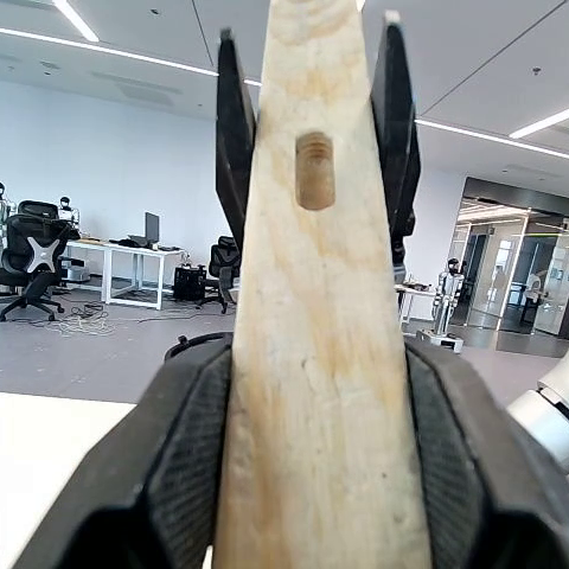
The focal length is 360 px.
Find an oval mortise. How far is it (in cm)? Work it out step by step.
Position in the image: (315, 178)
Edge pixels: (297, 171), (333, 170)
Size in pixels = √((333 − 297)² + (171 − 170)²) = 36 px
Physical size ≈ 1.1 cm
Depth = focal length × physical size / size in pixels = 360 × 1.1 / 36 = 11.0 cm
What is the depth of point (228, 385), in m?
0.079
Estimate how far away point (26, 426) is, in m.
0.541
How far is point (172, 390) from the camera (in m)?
0.066
